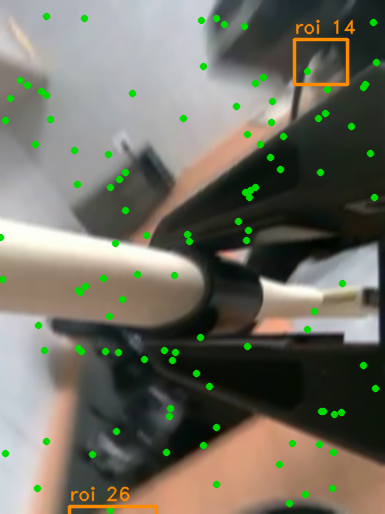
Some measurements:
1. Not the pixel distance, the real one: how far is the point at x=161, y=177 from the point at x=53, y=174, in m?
~0.4 m
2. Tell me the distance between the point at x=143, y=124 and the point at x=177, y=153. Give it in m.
~0.2 m
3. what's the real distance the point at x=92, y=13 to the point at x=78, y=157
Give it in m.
~0.5 m
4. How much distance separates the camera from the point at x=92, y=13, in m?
~1.6 m
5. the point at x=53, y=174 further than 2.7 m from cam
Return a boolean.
False
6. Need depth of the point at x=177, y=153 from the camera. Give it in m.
~1.9 m
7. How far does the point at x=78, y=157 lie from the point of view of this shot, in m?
~1.8 m
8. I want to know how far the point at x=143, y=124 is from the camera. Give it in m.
~1.8 m
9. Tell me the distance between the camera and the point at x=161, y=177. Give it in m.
~1.9 m
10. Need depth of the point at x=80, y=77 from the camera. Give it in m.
~1.7 m
